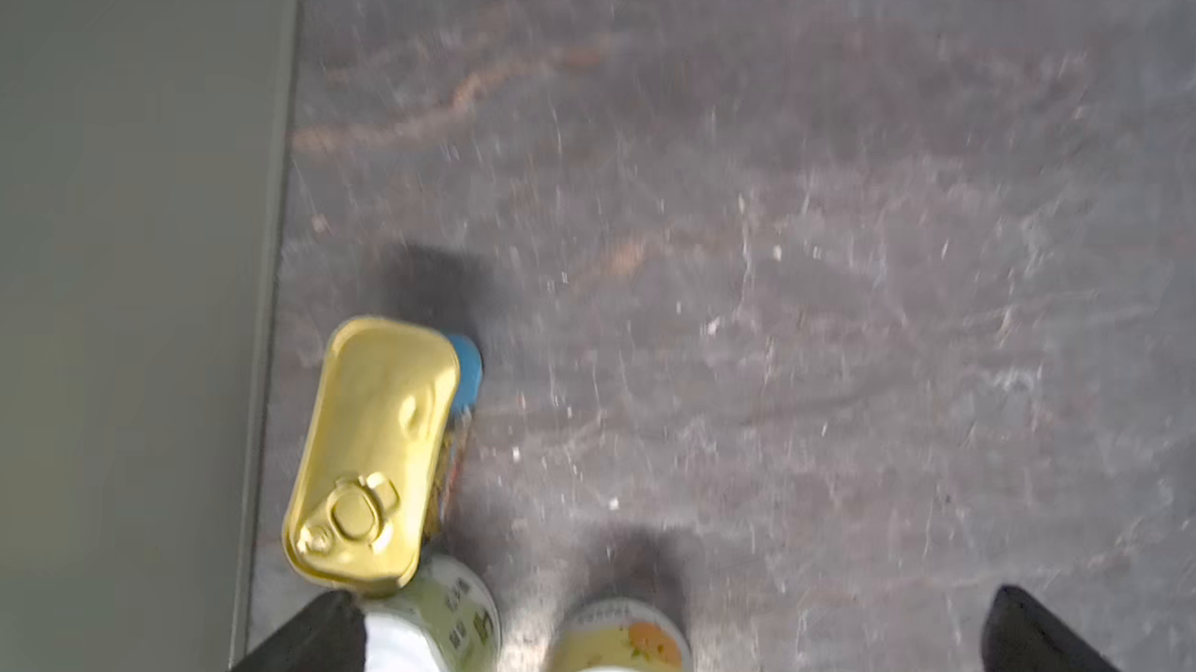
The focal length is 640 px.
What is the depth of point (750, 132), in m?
0.328
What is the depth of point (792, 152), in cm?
32.8
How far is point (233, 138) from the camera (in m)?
0.310
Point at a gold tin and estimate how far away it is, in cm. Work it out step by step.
Location: (359, 504)
Edges: (307, 439), (434, 471)
Apparent span = sqrt((434 - 307)**2 + (471 - 439)**2) = 131 px
Physical span ~ 5.3 cm
Distance = focal length * physical span / apparent span = 640 * 5.3 / 131 = 25.9 cm
